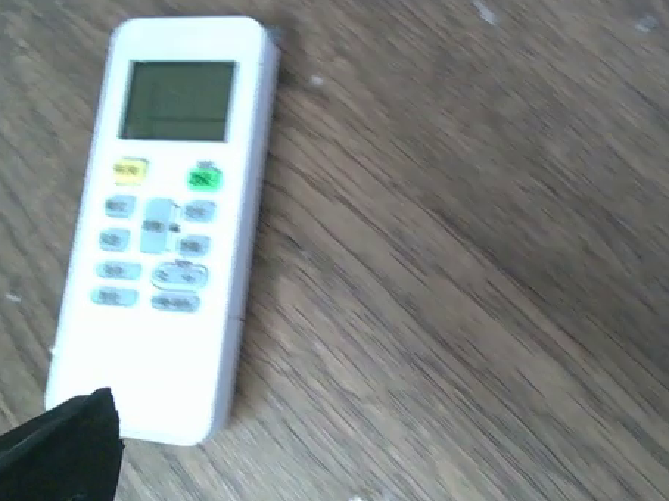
**With scissors working down from the picture's top, which of the remote or the yellow button @ (128, 168) do they reach first?**
the yellow button

**If I slice the image with a vertical cut through the gripper, which piece, left or right, would contain the remote?**
left

**Would a sideways shift to the camera's left take the gripper away from or toward the remote?**
toward

**Suppose the image is mirrored top-to-bottom; is the yellow button @ (128, 168) then positioned lower in it than the remote?**
yes

